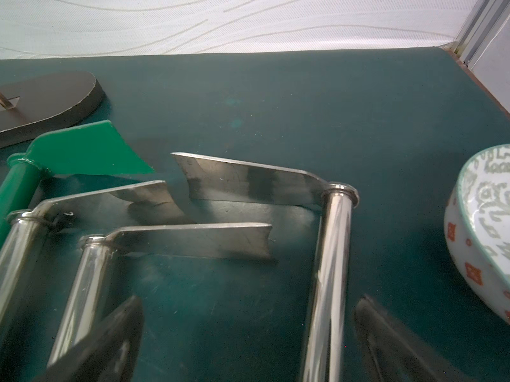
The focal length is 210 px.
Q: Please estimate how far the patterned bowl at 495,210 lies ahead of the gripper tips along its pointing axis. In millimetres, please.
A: Approximately 66 millimetres
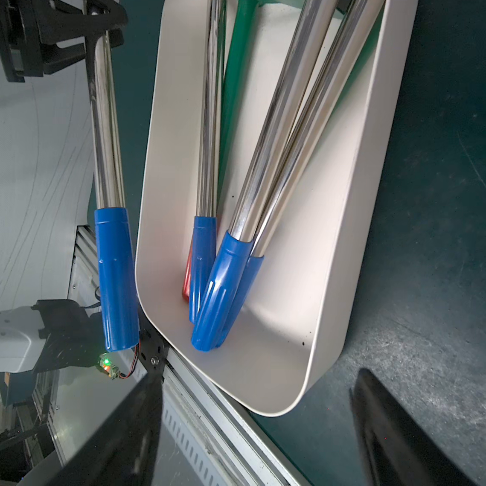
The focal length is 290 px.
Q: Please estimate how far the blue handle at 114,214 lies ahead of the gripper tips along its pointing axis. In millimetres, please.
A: Approximately 140 millimetres
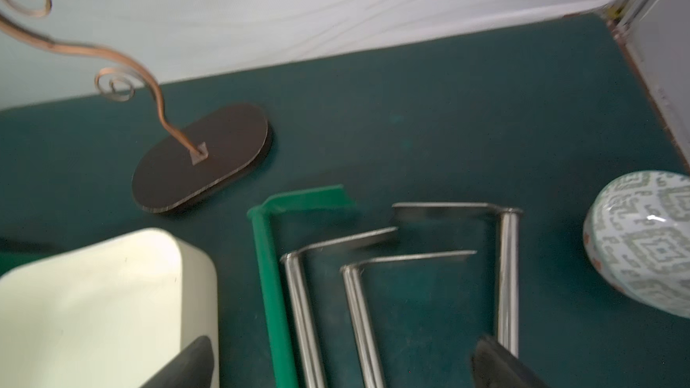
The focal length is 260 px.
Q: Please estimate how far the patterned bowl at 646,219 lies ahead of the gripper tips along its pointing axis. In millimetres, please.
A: Approximately 141 millimetres
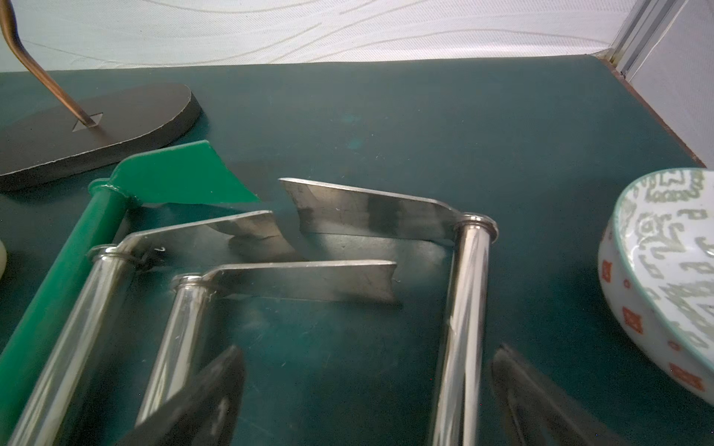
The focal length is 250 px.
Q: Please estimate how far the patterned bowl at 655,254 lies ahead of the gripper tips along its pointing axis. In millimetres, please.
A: Approximately 64 millimetres
